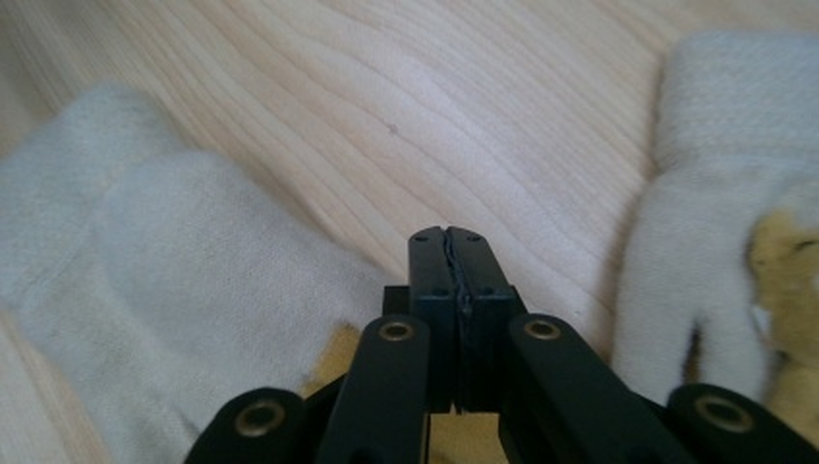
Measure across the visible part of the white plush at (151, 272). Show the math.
Real size ≈ 8.6 cm
Edge pixels: (49, 355), (257, 188)
Size in pixels = √((257 − 49)² + (355 − 188)²) = 267 px
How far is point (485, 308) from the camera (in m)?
0.077
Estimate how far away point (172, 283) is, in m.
0.116
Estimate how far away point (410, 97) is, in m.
0.160
